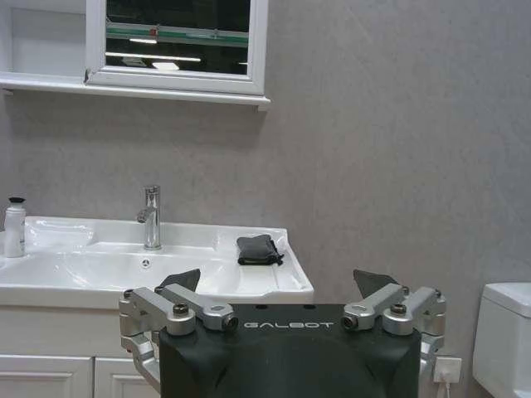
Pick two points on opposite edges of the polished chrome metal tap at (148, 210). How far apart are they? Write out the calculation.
Real size ~ 18.9 cm
Edge pixels: (148, 186), (149, 250)
Size in the image = sqrt((149 - 148)**2 + (250 - 186)**2) = 64 px
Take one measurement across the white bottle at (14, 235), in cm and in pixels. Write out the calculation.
Real size ~ 14.9 cm
Edge pixels: (14, 257), (15, 197)
Size in the image = sqrt((15 - 14)**2 + (257 - 197)**2) = 60 px
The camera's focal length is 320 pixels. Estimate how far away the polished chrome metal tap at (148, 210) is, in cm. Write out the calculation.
Depth = focal length * real size / size in the image = 320 * 18.9 / 64 = 94.5 cm
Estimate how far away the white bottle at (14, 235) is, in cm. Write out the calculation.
Depth = focal length * real size / size in the image = 320 * 14.9 / 60 = 79.5 cm
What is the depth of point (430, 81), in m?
0.989
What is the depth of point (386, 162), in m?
1.016
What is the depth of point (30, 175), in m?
0.983
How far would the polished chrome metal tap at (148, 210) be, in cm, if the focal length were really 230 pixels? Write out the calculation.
Depth = focal length * real size / size in the image = 230 * 18.9 / 64 = 67.9 cm
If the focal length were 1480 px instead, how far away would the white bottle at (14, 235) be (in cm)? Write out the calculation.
Depth = focal length * real size / size in the image = 1480 * 14.9 / 60 = 367.5 cm
